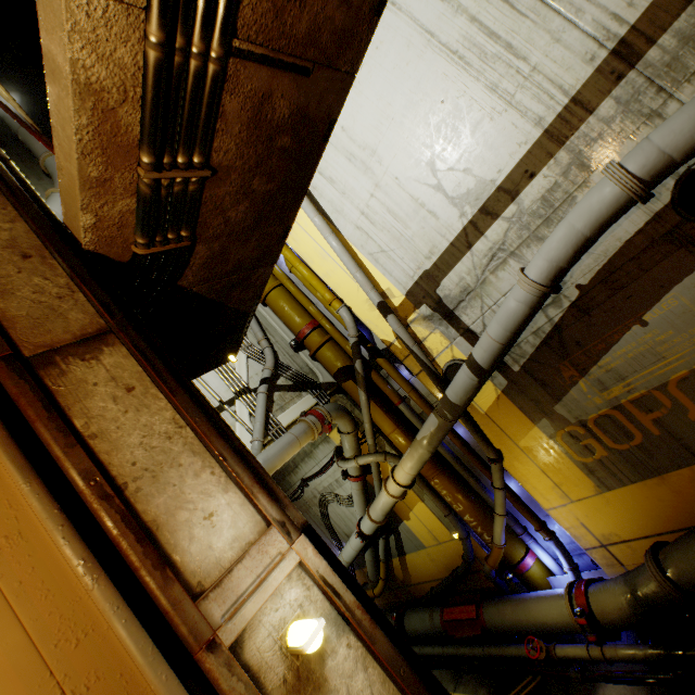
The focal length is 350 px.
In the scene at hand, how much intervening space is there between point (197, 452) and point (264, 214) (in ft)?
7.59

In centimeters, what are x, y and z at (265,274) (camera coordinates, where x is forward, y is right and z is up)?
(410, -97, 86)

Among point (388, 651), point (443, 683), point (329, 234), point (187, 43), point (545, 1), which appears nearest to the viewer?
point (388, 651)

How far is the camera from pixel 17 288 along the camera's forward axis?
182cm

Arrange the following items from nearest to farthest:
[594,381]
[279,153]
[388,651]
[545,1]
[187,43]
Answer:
[388,651] → [187,43] → [279,153] → [545,1] → [594,381]

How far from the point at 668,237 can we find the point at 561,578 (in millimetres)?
7611

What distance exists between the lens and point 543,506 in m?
7.62

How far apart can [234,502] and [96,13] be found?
2214mm

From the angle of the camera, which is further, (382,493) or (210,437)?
(382,493)

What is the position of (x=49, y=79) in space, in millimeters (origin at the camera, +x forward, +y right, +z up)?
(1641, -1407, 1264)

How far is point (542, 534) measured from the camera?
26.1ft

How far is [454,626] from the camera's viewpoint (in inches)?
359

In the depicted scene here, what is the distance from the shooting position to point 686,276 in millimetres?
4859

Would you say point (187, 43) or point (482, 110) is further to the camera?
point (482, 110)

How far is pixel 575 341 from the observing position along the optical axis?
6000 mm

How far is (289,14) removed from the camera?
2.02m

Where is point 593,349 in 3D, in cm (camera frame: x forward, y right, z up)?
(588, 416, -3)

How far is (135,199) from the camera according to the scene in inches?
86.7

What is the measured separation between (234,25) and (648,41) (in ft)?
17.4

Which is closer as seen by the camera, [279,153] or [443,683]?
[279,153]

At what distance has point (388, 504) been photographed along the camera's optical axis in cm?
885

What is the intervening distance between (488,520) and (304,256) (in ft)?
26.3

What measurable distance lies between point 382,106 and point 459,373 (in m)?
5.05
